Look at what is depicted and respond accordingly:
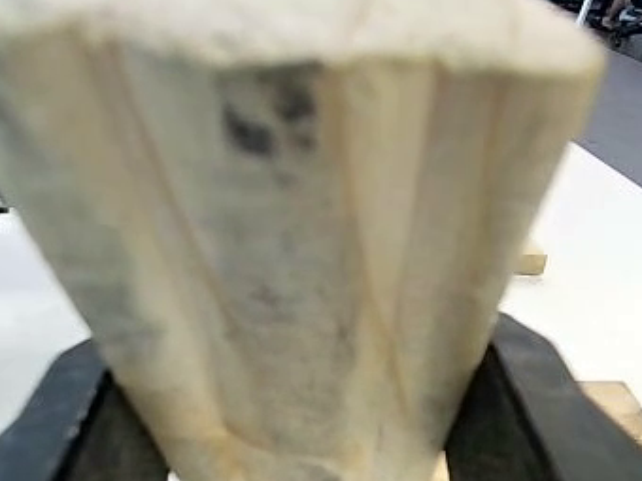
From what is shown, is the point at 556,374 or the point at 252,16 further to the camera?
the point at 556,374

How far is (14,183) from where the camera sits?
0.166 feet

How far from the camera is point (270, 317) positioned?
0.192 feet

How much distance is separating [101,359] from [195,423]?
0.014 metres

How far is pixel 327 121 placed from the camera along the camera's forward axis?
0.047m

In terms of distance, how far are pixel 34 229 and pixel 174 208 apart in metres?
0.014

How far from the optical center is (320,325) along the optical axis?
0.196 feet

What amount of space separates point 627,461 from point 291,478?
0.042 metres

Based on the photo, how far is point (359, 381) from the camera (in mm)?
66

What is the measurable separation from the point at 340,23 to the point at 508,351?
44mm

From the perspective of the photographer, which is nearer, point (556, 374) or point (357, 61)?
point (357, 61)

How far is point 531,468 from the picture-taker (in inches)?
2.34

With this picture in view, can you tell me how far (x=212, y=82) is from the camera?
0.145ft

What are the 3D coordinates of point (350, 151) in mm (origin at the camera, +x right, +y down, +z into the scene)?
(2, -7, 49)

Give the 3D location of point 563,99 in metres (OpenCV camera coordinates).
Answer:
(0.021, -0.012, 0.049)

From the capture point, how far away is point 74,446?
60 mm

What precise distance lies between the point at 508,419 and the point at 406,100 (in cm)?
3.8

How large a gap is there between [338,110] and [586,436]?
0.142 feet

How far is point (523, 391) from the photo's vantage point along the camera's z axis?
0.210ft

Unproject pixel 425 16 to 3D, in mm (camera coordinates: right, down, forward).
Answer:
(9, -18, 47)
